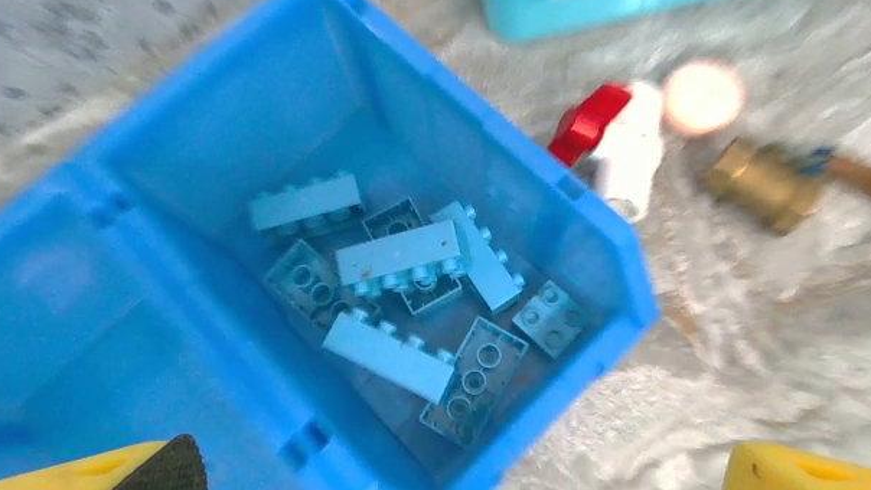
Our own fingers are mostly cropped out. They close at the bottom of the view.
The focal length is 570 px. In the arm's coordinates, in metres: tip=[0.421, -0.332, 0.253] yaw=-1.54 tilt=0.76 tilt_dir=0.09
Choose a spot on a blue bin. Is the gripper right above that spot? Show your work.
Blue bin: at (133, 326)
Spot straight below the gripper: (480, 454)
Gap right in the image: about -0.211 m
Gap up in the image: about 0.074 m
Image right, in the arm's axes = (cos(yaw), sin(yaw)) = (cos(-1.54), sin(-1.54)) = (0.031, -1.000)
Image up, in the arm's axes = (-sin(yaw), cos(yaw)) = (1.000, 0.031)
Move = gap right * image right + gap up * image up = -0.211 * (0.031, -1.000) + 0.074 * (1.000, 0.031) = (0.067, 0.213) m
Goal = tip + move = (0.421, -0.332) + (0.067, 0.213) = (0.488, -0.119) m
Distance to move = sqrt(0.067^2 + 0.213^2) = 0.223 m
Lined up (within 0.02 m)? 0.223 >= 0.02, so no
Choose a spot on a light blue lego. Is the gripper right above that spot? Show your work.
Light blue lego: at (374, 348)
Spot straight below the gripper: (480, 454)
Gap right in the image: about -0.050 m
Gap up in the image: about 0.050 m
Image right, in the arm's axes = (cos(yaw), sin(yaw)) = (cos(-1.54), sin(-1.54)) = (0.031, -1.000)
Image up, in the arm's axes = (-sin(yaw), cos(yaw)) = (1.000, 0.031)
Move = gap right * image right + gap up * image up = -0.050 * (0.031, -1.000) + 0.050 * (1.000, 0.031) = (0.048, 0.052) m
Goal = tip + move = (0.421, -0.332) + (0.048, 0.052) = (0.469, -0.280) m
Distance to move = sqrt(0.048^2 + 0.052^2) = 0.071 m
Lined up (within 0.02 m)? 0.071 >= 0.02, so no
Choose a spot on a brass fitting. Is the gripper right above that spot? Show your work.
Brass fitting: at (757, 177)
Spot straight below the gripper: (480, 454)
Gap right in the image: about 0.159 m
Gap up in the image: about 0.147 m
Image right, in the arm's axes = (cos(yaw), sin(yaw)) = (cos(-1.54), sin(-1.54)) = (0.031, -1.000)
Image up, in the arm's axes = (-sin(yaw), cos(yaw)) = (1.000, 0.031)
Move = gap right * image right + gap up * image up = 0.159 * (0.031, -1.000) + 0.147 * (1.000, 0.031) = (0.152, -0.154) m
Goal = tip + move = (0.421, -0.332) + (0.152, -0.154) = (0.573, -0.486) m
Distance to move = sqrt(0.152^2 + (-0.154)^2) = 0.216 m
Lined up (within 0.02 m)? 0.216 >= 0.02, so no
